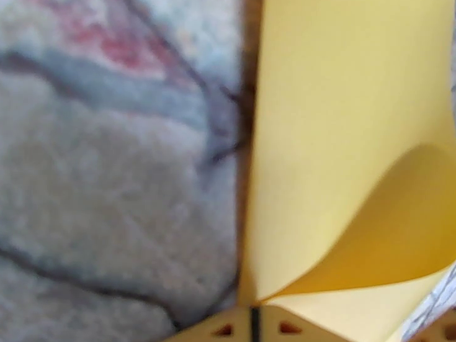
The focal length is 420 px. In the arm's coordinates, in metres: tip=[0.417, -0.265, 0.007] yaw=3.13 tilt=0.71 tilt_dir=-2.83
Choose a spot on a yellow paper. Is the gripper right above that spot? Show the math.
Yellow paper: at (358, 202)
Going straight down, the gripper lands at: (231, 309)
Gap right in the picture ≈ 0.040 m
Gap up in the picture ≈ 0.018 m
Picture right, in the arm's axes = (cos(yaw), sin(yaw)) = (cos(3.13), sin(3.13)) = (-1.000, 0.012)
Picture up, in the arm's axes = (-sin(yaw), cos(yaw)) = (-0.012, -1.000)
Move = gap right × picture right + gap up × picture up = 0.040 × (-1.000, 0.012) + 0.018 × (-0.012, -1.000) = (-0.040, -0.018) m
Goal = tip + move = (0.417, -0.265) + (-0.040, -0.018) = (0.377, -0.283) m
Distance to move = √((-0.040)² + (-0.018)²) = 0.044 m
Lined up (within 0.02 m)? 0.044 ≥ 0.02, so no
